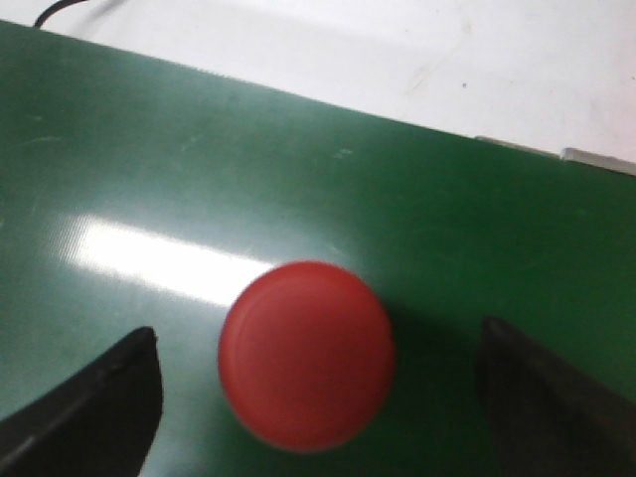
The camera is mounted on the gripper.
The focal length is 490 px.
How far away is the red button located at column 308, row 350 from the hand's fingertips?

17mm

